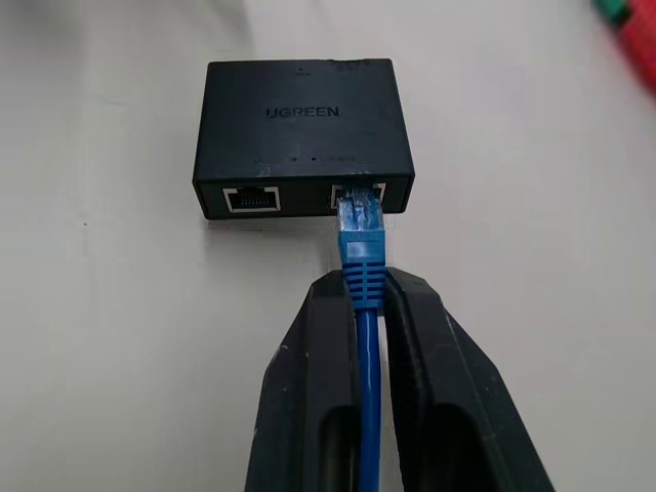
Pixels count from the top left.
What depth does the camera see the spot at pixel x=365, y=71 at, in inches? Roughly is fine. 5
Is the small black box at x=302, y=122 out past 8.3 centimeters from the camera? yes
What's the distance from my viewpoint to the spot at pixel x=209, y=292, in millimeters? 113
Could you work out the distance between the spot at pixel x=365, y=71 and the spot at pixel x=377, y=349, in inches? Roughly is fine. 3
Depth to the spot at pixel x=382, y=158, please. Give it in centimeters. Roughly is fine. 11
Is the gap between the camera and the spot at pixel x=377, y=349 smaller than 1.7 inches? no
